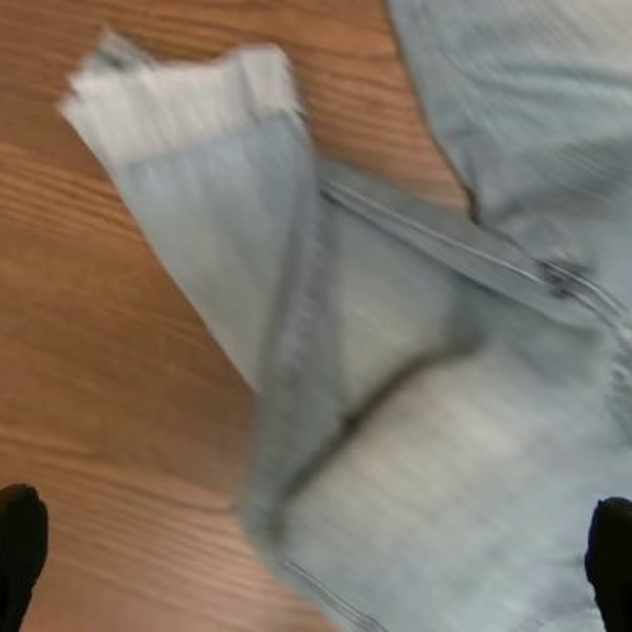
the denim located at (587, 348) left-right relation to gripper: Right
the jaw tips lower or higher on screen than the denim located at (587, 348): Lower
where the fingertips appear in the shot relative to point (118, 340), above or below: Below
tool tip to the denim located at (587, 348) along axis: 20.9cm
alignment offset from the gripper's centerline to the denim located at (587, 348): 15.0cm right, then 8.4cm down
